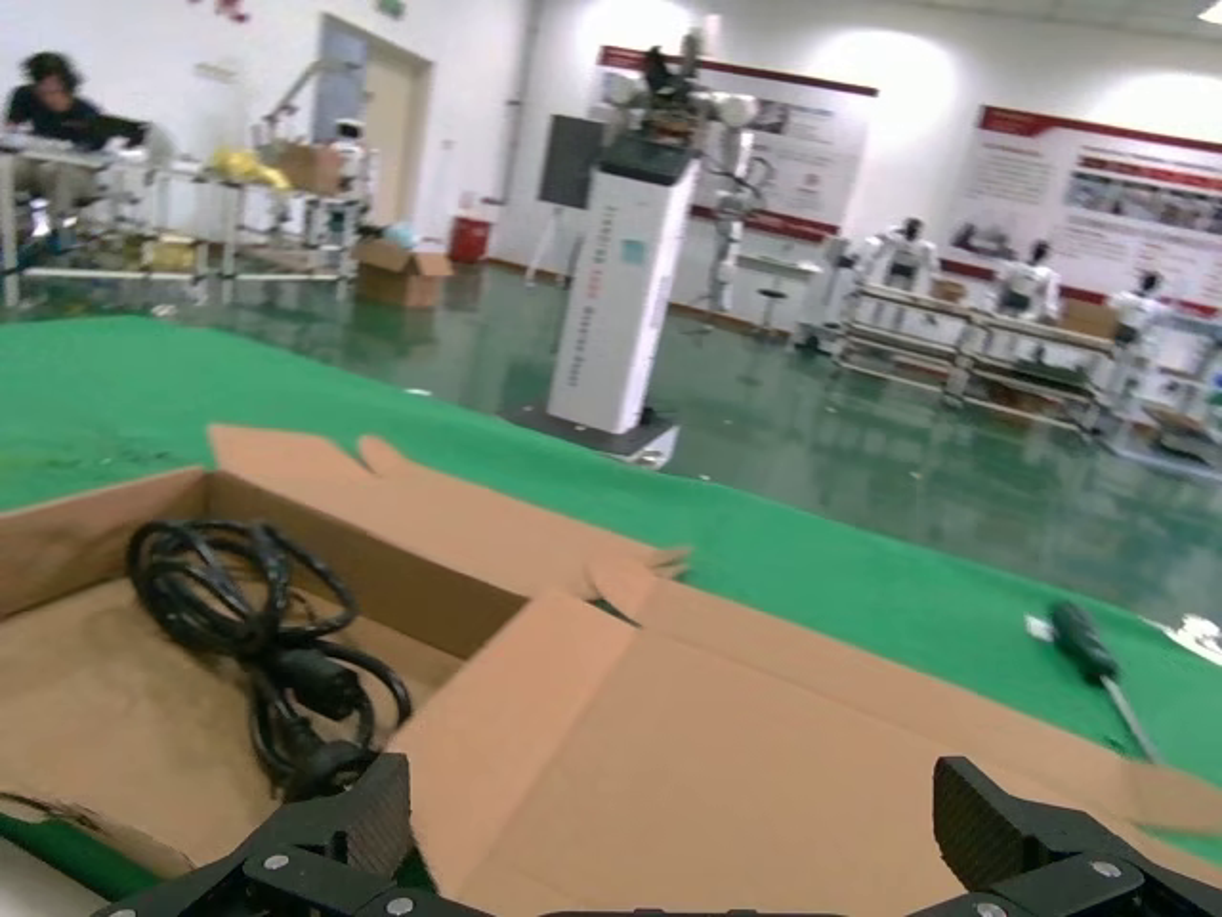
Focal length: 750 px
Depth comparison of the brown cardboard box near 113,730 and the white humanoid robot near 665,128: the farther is the white humanoid robot.
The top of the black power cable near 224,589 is 57 millimeters above the table.
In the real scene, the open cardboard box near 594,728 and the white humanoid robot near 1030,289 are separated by 6685 millimeters, point to point.
